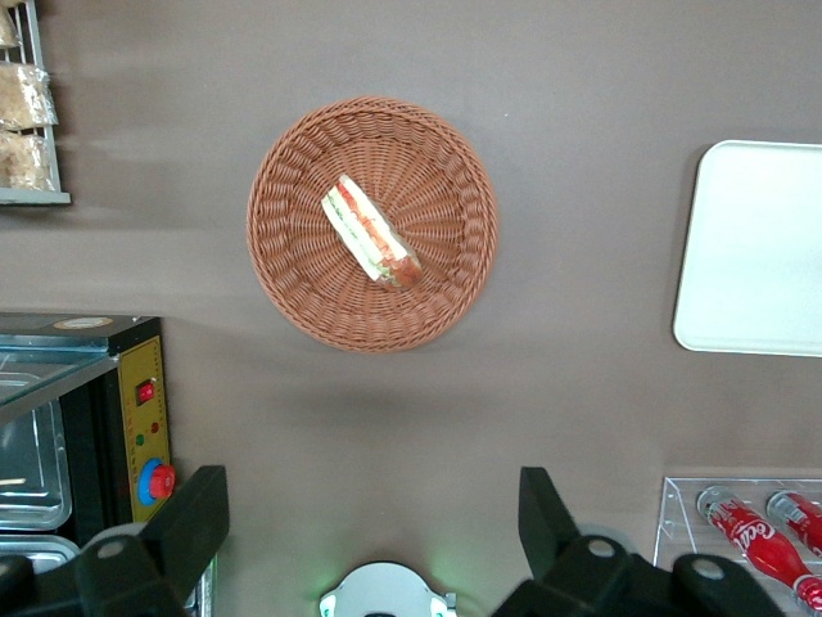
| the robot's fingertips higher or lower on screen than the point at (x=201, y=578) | higher |
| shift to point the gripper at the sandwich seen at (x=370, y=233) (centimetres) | left 3, up 8 |
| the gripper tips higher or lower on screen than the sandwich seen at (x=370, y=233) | lower |
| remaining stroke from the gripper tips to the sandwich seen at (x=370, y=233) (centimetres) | 39 |
